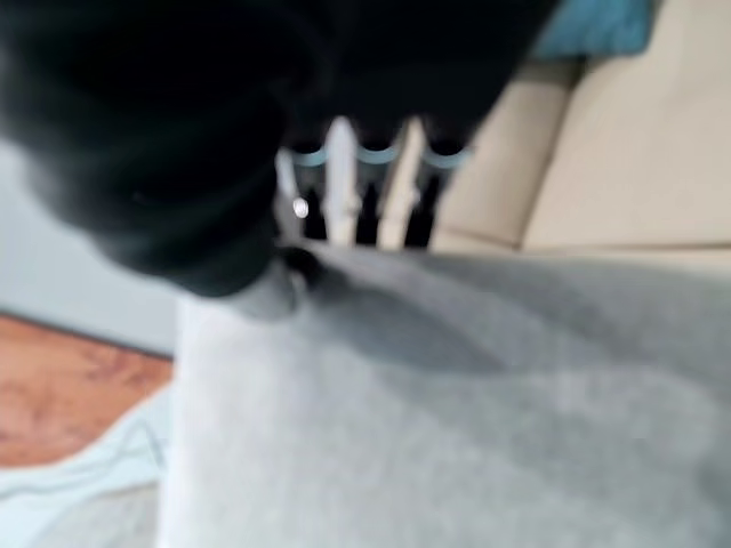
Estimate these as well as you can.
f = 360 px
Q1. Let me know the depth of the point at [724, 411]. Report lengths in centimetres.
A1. About 9.0 centimetres from the camera.

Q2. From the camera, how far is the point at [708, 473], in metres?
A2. 0.085 metres from the camera.

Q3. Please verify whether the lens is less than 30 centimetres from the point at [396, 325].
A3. Yes.

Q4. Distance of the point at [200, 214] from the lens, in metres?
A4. Maybe 0.055 metres.

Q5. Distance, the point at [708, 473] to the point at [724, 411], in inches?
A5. Somewhere around 0.7 inches.

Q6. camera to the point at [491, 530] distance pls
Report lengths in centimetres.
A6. The point at [491, 530] sits about 8.7 centimetres away.

